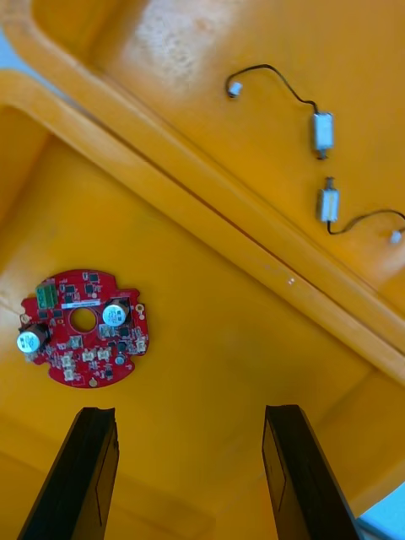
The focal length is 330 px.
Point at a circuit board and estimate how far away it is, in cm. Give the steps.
Pixel: (83, 338)
Opposite edges: (21, 321), (148, 336)
Apparent size = sqrt((148 - 21)^2 + (336 - 321)^2) = 128 px
Physical size: about 9.3 cm
Depth = focal length * physical size / apparent size = 330 * 9.3 / 128 = 24.0 cm
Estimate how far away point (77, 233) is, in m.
0.228
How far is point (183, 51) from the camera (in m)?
0.196
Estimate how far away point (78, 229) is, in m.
0.227
